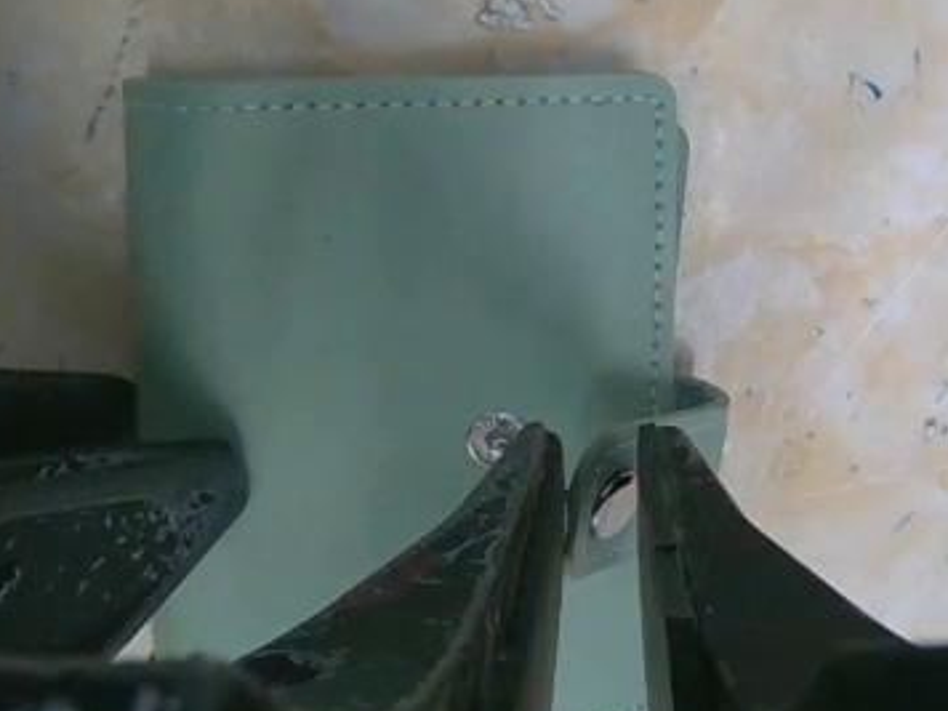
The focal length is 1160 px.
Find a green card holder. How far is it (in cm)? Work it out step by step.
Location: (411, 235)
Edge pixels: (140, 409), (726, 403)
Size in pixels = √((726 − 140)² + (409 − 403)²) = 586 px
Actual size ≈ 8.7 cm
Depth = focal length × actual size ÷ size in pixels = 1160 × 8.7 ÷ 586 = 17.2 cm
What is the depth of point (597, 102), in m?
0.167
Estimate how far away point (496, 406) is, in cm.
17.0
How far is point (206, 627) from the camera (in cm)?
16.9
